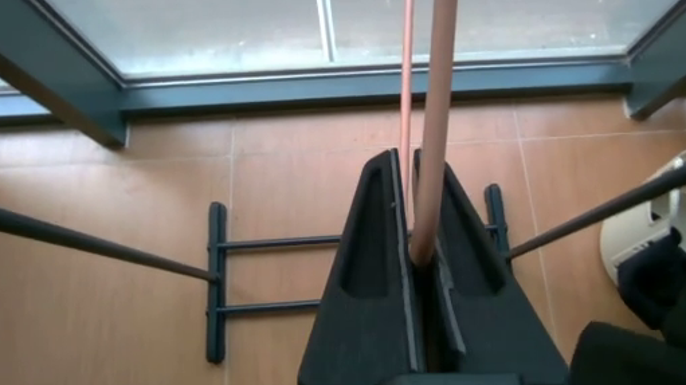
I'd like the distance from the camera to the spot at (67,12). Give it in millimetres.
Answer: 1017mm.
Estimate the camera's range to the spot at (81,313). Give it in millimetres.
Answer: 1127mm.
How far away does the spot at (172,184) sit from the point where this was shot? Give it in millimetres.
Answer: 1226mm.
